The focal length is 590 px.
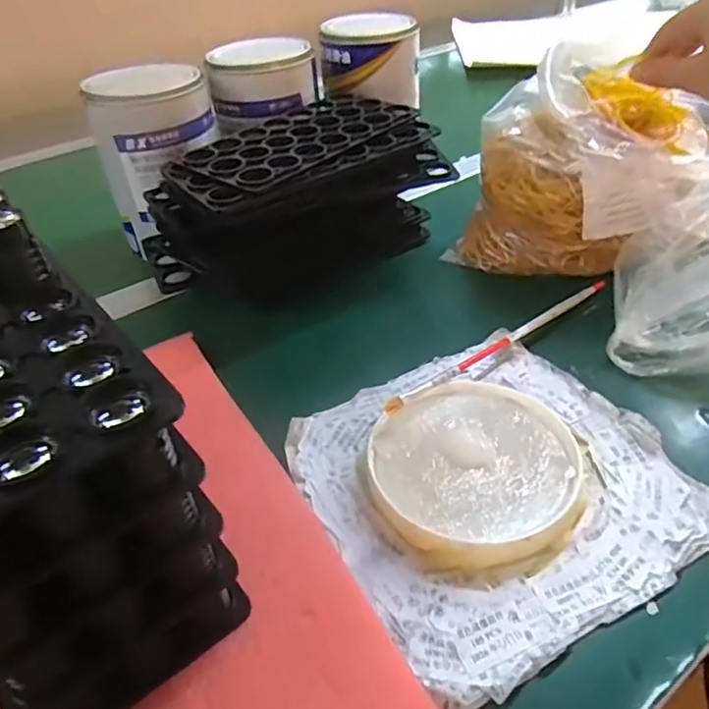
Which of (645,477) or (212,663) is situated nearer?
(212,663)

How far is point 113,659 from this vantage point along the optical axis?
0.242 m

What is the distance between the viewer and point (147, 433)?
20.6 centimetres

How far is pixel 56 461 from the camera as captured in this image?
0.188 m

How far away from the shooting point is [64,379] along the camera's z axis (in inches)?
8.46

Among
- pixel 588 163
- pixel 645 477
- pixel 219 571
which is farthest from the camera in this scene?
pixel 588 163

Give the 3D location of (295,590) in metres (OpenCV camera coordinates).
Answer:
(-0.029, 0.116, 0.290)

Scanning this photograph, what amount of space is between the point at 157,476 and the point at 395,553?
0.149 meters

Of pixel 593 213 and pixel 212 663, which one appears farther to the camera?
pixel 593 213

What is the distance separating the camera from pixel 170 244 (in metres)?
0.476

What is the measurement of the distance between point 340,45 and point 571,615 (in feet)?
1.812

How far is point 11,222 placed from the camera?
24.6 centimetres

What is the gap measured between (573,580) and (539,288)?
0.352m

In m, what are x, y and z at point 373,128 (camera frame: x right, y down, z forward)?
(0.016, -0.185, 0.483)

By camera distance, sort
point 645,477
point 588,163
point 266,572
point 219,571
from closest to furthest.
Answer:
point 219,571 < point 266,572 < point 645,477 < point 588,163

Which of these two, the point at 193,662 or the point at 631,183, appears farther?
the point at 631,183

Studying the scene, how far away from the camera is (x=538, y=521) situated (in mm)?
306

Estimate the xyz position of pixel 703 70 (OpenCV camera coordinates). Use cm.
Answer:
(22.1, -18.0, 37.4)

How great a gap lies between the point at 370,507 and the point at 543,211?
0.274 meters

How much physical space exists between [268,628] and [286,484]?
0.080 m

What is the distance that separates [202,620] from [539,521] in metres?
0.172

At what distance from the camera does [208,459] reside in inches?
13.36

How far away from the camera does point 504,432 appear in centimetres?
35.7
